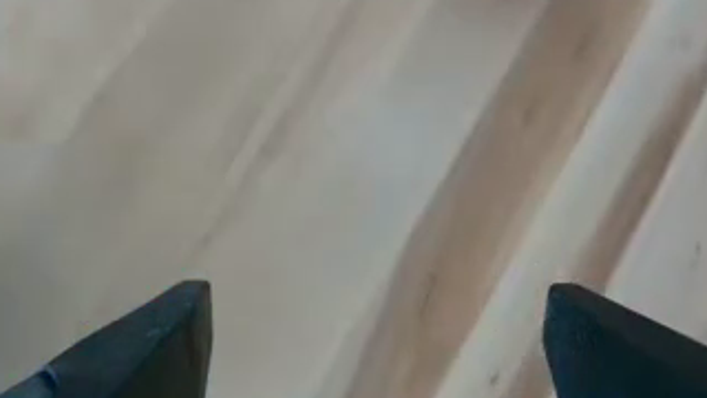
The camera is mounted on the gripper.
<question>The spot at pixel (x=272, y=235) further away than the spot at pixel (x=663, y=193)? Return a boolean.</question>
<answer>False</answer>
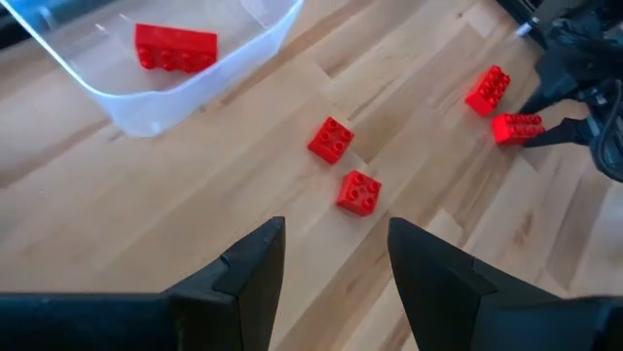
<question>The spot at pixel (x=570, y=210) further away than the spot at pixel (x=94, y=40)? Return a boolean.</question>
<answer>True</answer>
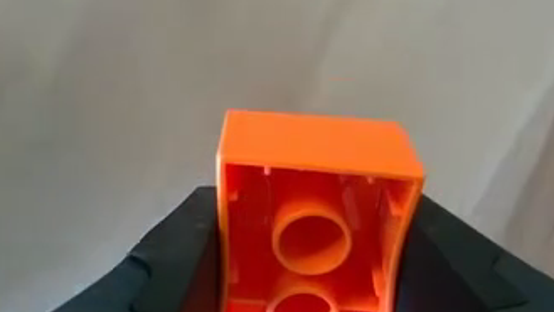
<question>The spot at pixel (x=196, y=226) further away than the spot at pixel (x=516, y=301)? Return a boolean.</question>
<answer>True</answer>
